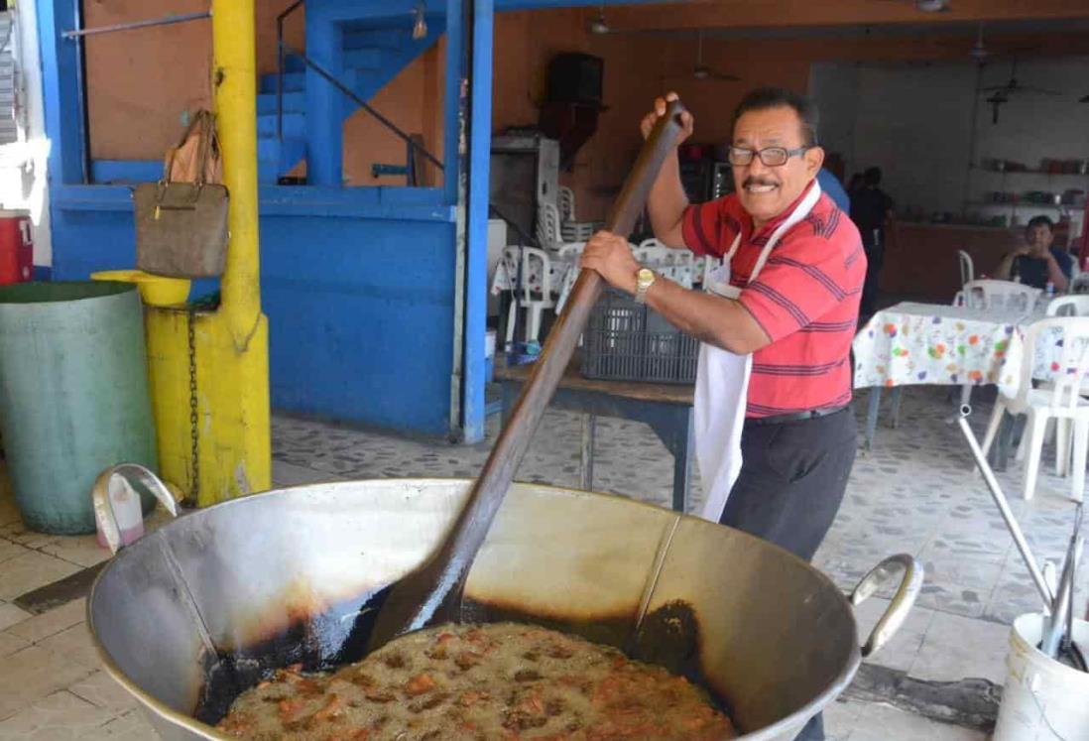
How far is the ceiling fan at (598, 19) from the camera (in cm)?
937.1
